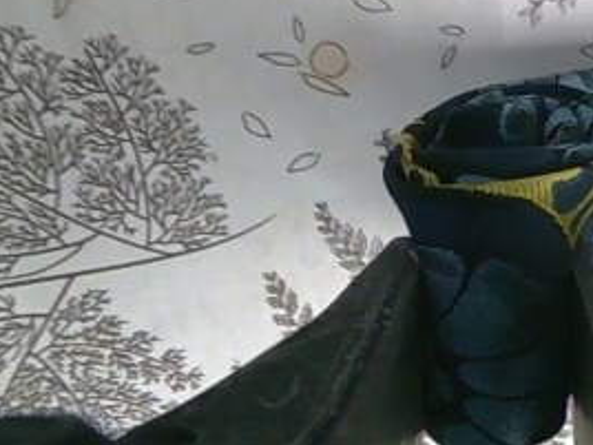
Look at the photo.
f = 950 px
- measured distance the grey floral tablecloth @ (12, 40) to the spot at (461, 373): 10 cm
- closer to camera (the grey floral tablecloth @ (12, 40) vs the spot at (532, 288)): the spot at (532, 288)
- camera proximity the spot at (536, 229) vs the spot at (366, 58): the spot at (536, 229)
